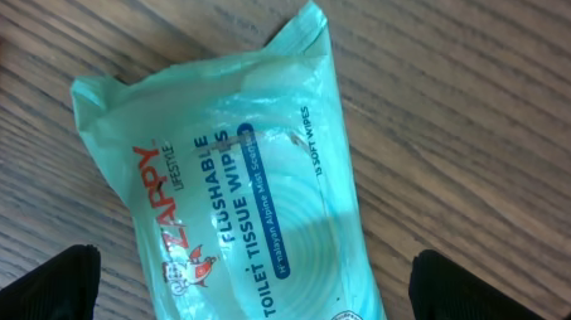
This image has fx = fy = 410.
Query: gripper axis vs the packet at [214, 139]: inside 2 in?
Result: yes
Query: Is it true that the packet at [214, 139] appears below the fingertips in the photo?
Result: no
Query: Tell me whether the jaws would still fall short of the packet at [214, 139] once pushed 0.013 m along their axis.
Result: yes
